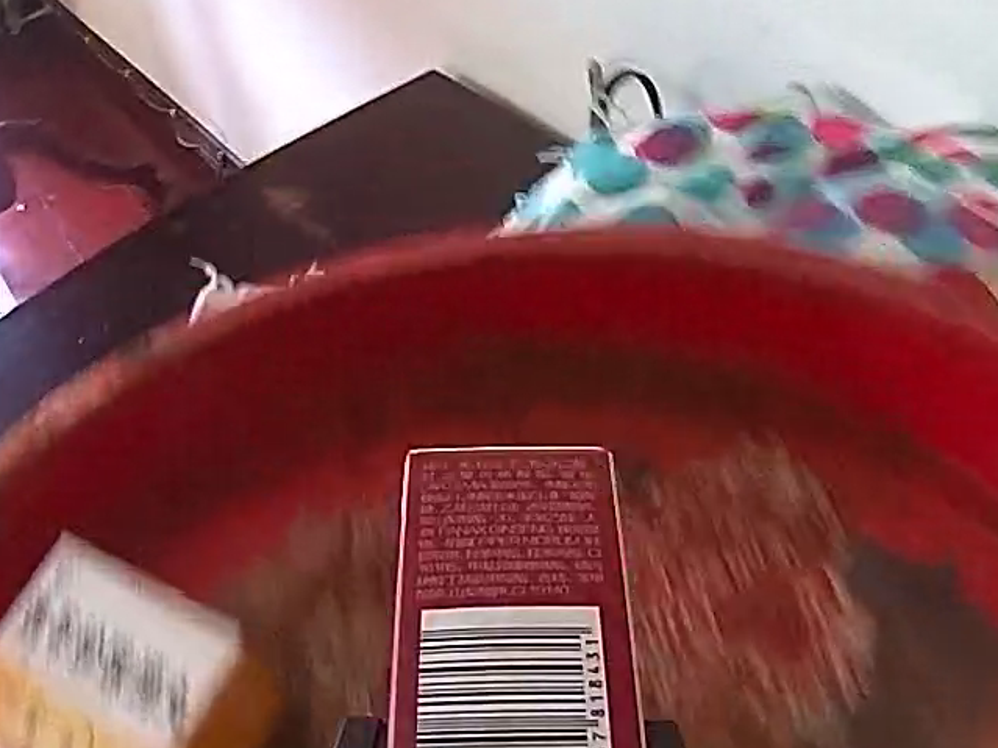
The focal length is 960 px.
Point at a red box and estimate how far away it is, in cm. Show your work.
Position in the image: (520, 680)
Edges: (386, 705), (638, 698)
Apparent size = √((638 − 386)² + (705 − 698)²) = 252 px
Actual size ≈ 2.8 cm
Distance = focal length × actual size / apparent size = 960 × 2.8 / 252 = 10.7 cm
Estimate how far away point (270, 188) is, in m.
0.53
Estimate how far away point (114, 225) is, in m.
1.22
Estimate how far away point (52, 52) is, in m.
1.56
